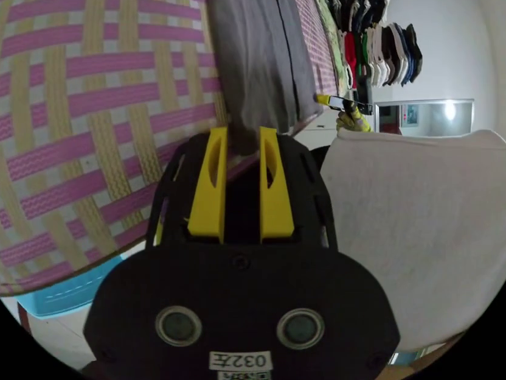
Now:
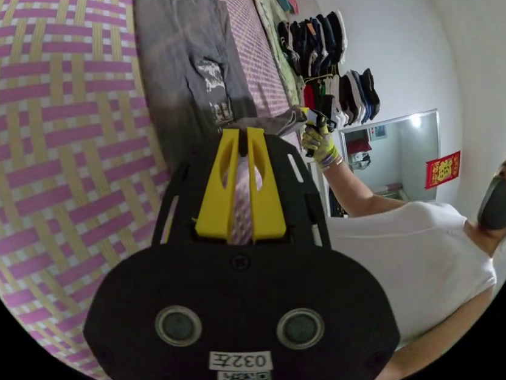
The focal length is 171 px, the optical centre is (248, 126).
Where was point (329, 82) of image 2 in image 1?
[371, 32]
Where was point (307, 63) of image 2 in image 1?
[348, 14]
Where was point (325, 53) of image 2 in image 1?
[367, 5]
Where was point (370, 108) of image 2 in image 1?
[413, 64]
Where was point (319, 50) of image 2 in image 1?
[361, 0]
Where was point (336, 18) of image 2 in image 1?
out of view
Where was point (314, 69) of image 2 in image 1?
[355, 24]
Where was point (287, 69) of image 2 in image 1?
[328, 14]
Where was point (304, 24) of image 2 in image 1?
out of view
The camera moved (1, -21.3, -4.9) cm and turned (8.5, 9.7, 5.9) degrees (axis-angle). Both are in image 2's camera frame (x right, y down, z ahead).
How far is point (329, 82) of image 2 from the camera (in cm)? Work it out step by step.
Same point in image 1: (371, 32)
Lens distortion: too large to triangulate
Estimated depth ~ 98.4 cm
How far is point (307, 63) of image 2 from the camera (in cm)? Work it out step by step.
Same point in image 1: (348, 14)
Lens distortion: too large to triangulate
Estimated depth ~ 114.3 cm
